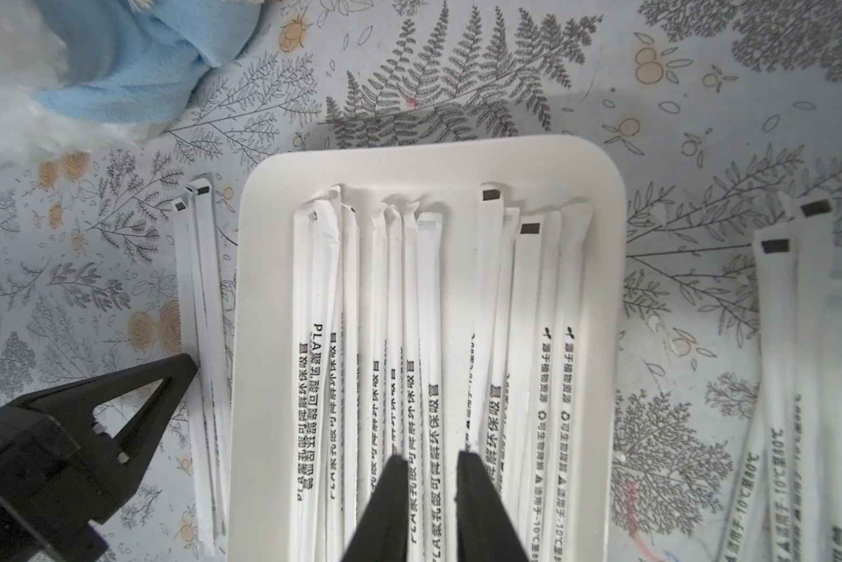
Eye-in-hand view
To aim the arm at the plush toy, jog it 0.161 metres to the left and 0.100 metres up.
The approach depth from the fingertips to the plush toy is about 0.122 metres.
